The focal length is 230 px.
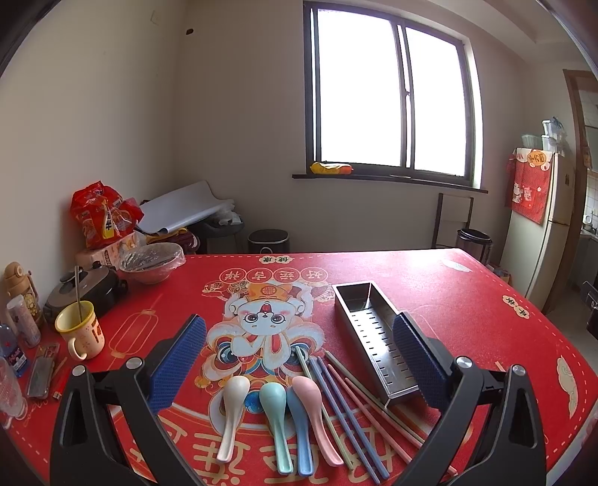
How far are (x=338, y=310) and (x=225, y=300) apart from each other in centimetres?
24.8

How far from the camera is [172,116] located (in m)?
1.15

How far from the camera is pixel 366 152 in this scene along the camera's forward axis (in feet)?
4.62

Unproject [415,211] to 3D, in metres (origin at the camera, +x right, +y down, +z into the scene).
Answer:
(0.809, -0.258, 1.424)

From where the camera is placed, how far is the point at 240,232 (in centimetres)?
142.8

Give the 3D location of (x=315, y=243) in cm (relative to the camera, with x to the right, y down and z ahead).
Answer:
(11.5, -3.5, 147.7)

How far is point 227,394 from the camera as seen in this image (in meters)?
0.25

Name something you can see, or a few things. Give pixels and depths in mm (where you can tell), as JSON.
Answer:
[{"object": "yellow mug", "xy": [80, 334]}, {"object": "covered bowl", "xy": [151, 261], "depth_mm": 525}, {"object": "dark pot", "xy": [88, 295]}, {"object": "perforated steel utensil tray", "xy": [372, 328], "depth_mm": 400}]

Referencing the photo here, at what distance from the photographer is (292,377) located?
0.31 meters

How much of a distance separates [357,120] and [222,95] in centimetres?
88.2

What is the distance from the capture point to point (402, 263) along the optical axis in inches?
25.83

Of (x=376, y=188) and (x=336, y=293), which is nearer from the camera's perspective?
(x=336, y=293)

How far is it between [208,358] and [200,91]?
1.48m

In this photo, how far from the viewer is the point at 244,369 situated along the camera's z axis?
12.48 inches

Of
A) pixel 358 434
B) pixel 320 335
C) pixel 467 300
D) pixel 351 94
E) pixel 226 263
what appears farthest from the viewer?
pixel 351 94

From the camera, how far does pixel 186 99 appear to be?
1118mm

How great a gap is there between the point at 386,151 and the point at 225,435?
5.449 ft

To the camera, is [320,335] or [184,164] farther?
[184,164]
